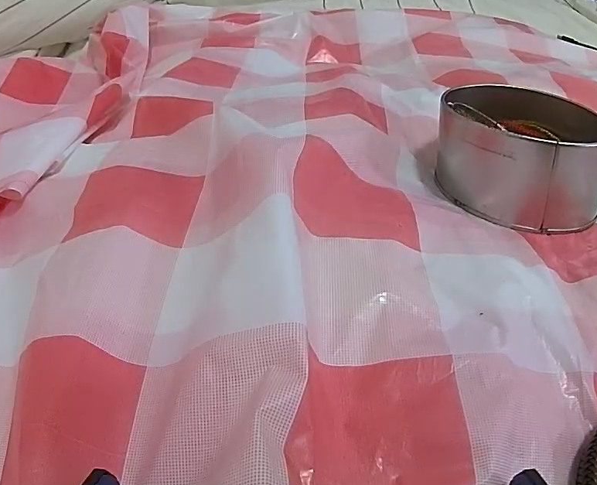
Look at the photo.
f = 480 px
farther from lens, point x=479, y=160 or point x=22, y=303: Point x=479, y=160
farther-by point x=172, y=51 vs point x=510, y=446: 32.7 cm
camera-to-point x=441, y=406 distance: 12.1 cm
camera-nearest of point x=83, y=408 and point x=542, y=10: Point x=83, y=408
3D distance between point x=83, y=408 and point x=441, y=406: 10.3 cm
